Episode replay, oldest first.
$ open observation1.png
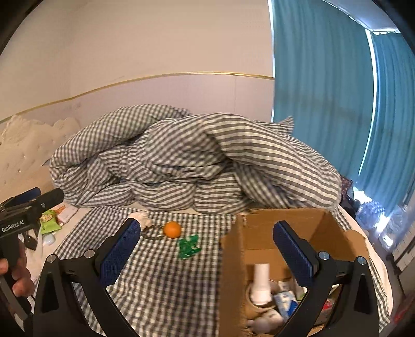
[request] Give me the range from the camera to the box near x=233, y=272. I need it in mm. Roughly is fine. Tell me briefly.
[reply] Depth: 252 mm.
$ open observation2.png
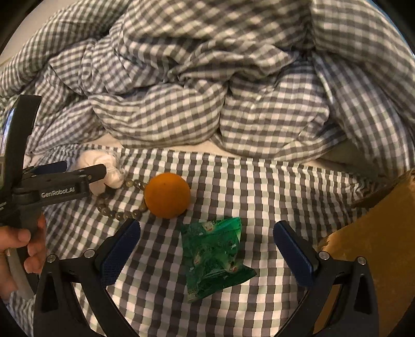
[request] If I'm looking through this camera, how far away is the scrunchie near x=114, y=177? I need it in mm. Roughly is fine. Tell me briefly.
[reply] Its depth is about 189 mm.
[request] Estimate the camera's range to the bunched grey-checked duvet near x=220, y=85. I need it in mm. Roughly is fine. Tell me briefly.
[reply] Roughly 210 mm from the viewpoint.
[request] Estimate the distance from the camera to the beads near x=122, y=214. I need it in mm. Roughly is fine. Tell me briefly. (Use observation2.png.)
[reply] Approximately 184 mm.
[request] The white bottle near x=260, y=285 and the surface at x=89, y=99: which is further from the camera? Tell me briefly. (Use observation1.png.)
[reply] The surface at x=89, y=99 is deeper.
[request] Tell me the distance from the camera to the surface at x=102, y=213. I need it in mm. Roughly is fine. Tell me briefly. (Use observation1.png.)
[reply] Looks like 536 mm.
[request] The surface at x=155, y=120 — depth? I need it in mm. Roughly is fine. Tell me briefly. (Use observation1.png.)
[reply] Roughly 584 mm from the viewpoint.
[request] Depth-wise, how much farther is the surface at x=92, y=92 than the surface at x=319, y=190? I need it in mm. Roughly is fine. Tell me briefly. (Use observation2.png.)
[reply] The surface at x=92, y=92 is farther by 31 mm.
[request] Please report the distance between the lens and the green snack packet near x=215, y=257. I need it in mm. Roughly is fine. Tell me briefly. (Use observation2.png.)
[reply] Depth: 130 mm.
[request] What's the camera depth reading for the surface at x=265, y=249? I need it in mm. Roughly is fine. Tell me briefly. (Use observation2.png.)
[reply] 158 mm or so.
